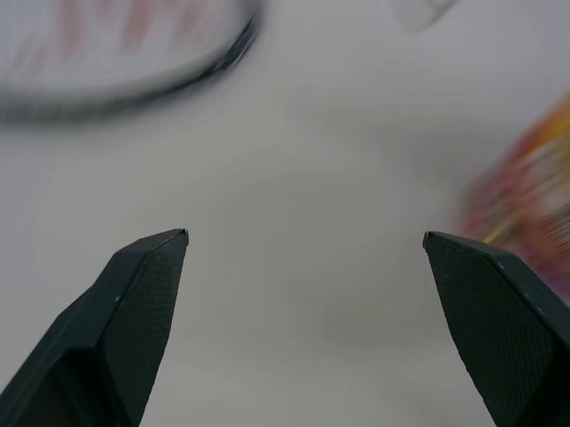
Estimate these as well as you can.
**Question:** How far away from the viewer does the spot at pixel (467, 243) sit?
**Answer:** roughly 8.6 centimetres

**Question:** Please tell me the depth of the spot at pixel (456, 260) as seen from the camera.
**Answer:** roughly 8.7 centimetres

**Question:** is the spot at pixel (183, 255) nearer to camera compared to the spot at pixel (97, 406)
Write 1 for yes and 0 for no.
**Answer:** 0

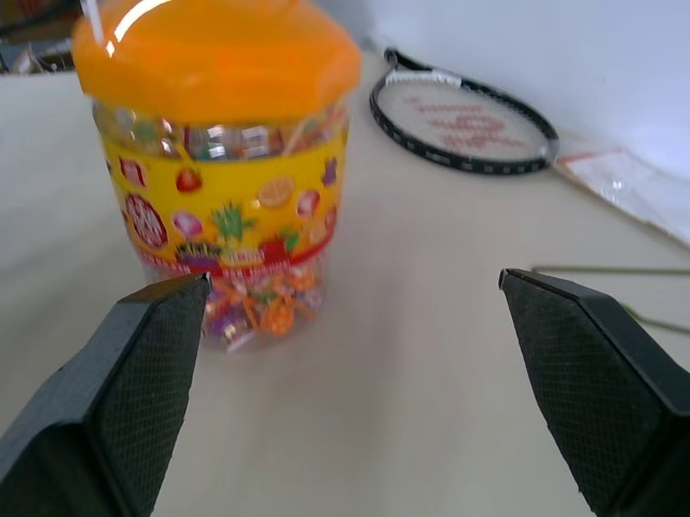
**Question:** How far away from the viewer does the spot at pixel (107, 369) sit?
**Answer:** roughly 6.2 centimetres

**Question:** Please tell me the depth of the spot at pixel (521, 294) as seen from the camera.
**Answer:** roughly 9.7 centimetres

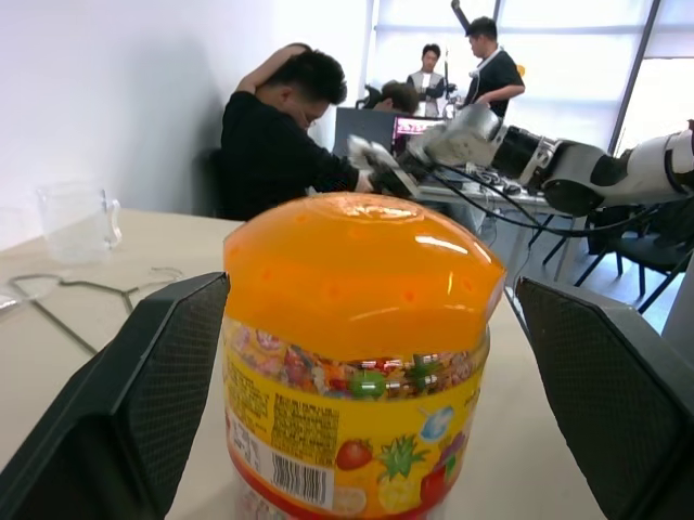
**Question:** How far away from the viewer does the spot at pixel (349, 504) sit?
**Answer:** roughly 17.7 centimetres

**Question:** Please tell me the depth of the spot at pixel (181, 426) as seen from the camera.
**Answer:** roughly 7.3 centimetres

